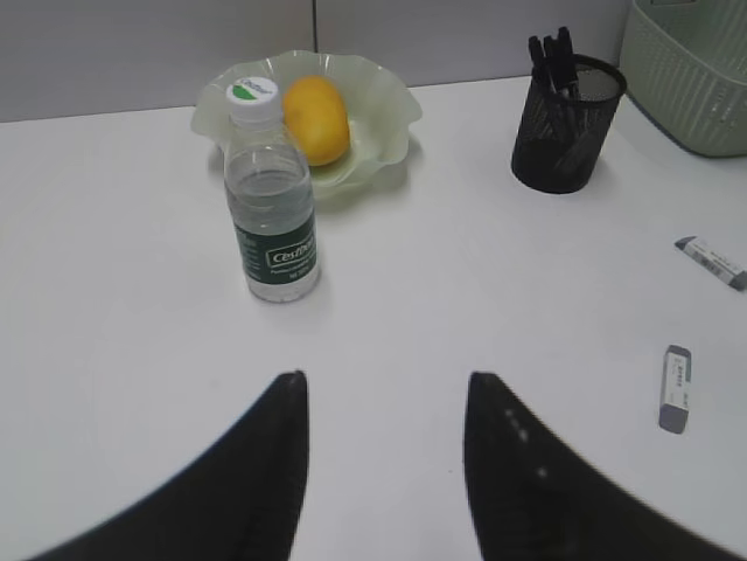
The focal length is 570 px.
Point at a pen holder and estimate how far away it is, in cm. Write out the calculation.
Pixel: (566, 133)
Opposite edges: (535, 189), (589, 57)
Apparent span = √((589 − 535)² + (189 − 57)²) = 143 px
Real span ≈ 12.0 cm
Depth = focal length × real span ÷ apparent span = 570 × 12.0 ÷ 143 = 47.8 cm
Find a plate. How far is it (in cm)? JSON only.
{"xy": [391, 111], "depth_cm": 53.9}
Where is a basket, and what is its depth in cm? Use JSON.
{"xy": [689, 82], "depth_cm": 54.5}
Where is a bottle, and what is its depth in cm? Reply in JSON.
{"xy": [271, 199], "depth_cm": 34.8}
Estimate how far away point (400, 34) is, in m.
0.60
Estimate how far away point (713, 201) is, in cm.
52.0
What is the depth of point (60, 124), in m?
0.58
